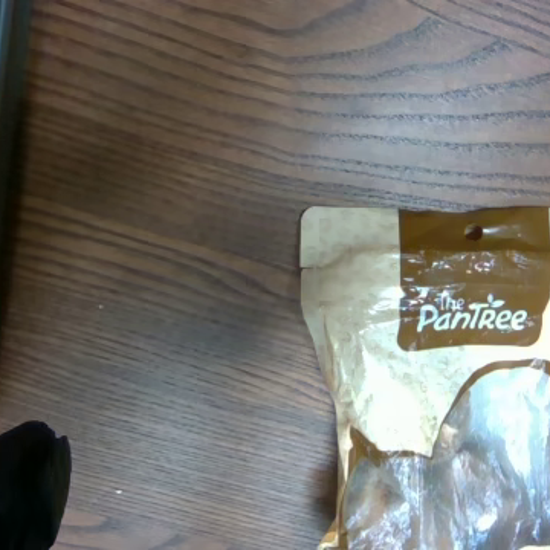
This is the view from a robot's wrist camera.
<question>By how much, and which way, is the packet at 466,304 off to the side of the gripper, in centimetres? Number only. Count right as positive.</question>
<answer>+7.5</answer>
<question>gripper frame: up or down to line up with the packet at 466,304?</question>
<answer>down</answer>
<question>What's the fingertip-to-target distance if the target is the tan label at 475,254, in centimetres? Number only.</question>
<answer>14.9</answer>
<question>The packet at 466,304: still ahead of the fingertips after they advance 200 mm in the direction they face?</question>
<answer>No.</answer>
